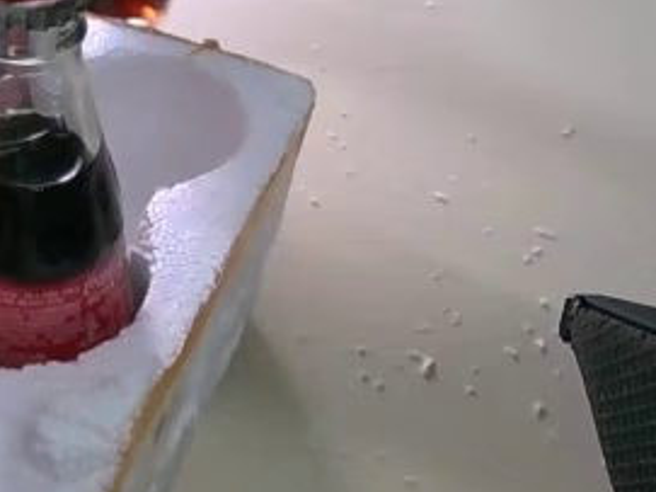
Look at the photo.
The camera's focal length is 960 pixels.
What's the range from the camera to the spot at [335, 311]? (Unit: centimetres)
38.3 centimetres
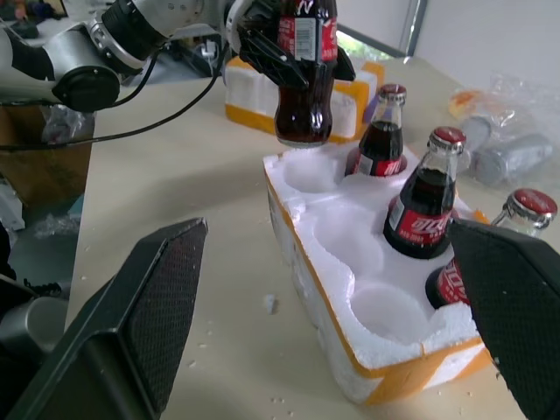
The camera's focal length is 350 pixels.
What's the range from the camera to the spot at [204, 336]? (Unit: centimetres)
34.3 centimetres
